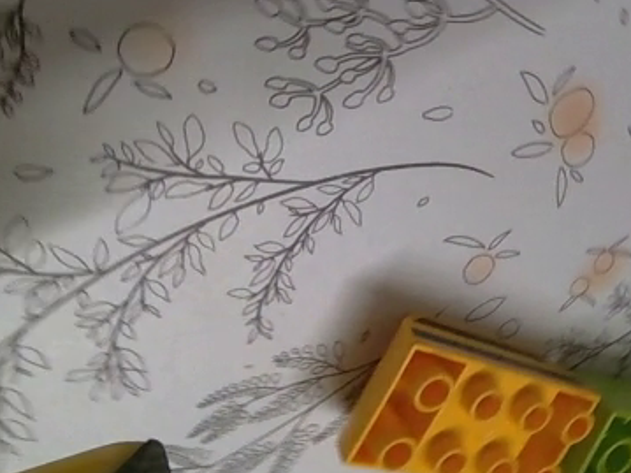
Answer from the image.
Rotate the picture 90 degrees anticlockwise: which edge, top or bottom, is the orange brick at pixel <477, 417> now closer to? top
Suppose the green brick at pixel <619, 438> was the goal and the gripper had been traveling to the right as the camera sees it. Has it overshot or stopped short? stopped short
